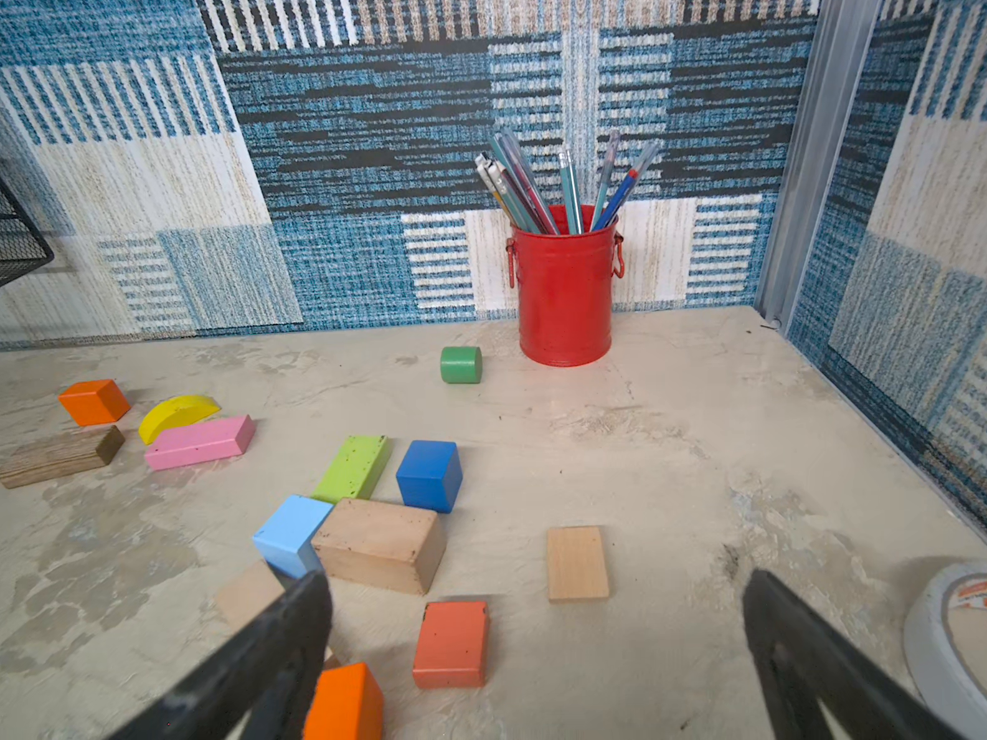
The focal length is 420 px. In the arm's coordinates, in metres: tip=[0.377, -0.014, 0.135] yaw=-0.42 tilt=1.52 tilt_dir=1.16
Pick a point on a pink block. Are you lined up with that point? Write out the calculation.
Pink block: pixel (186, 445)
Where the gripper would land if lowered vertically: below the picture
Gap right in the picture ≈ -0.263 m
Gap up in the picture ≈ 0.178 m
Picture right, in the arm's axes = (cos(yaw), sin(yaw)) = (cos(-0.42), sin(-0.42)) = (0.913, -0.408)
Picture up, in the arm's axes = (-sin(yaw), cos(yaw)) = (0.408, 0.913)
Move = gap right * picture right + gap up * picture up = -0.263 * (0.913, -0.408) + 0.178 * (0.408, 0.913) = (-0.167, 0.270) m
Goal = tip + move = (0.377, -0.014) + (-0.167, 0.270) = (0.210, 0.256) m
Length of the move = sqrt((-0.167)^2 + 0.270^2) = 0.317 m
Lined up (within 0.02 m)? 0.317 >= 0.02, so no
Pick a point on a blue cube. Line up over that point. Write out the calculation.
Blue cube: pixel (286, 533)
Where the gripper would land if lowered vertically: below the picture
Gap right in the picture ≈ -0.139 m
Gap up in the picture ≈ 0.092 m
Picture right, in the arm's axes = (cos(yaw), sin(yaw)) = (cos(-0.42), sin(-0.42)) = (0.913, -0.408)
Picture up, in the arm's axes = (-sin(yaw), cos(yaw)) = (0.408, 0.913)
Move = gap right * picture right + gap up * picture up = -0.139 * (0.913, -0.408) + 0.092 * (0.408, 0.913) = (-0.089, 0.141) m
Goal = tip + move = (0.377, -0.014) + (-0.089, 0.141) = (0.288, 0.127) m
Length of the move = sqrt((-0.089)^2 + 0.141^2) = 0.167 m
Lined up to begin with (within 0.02 m)? 0.167 >= 0.02, so no
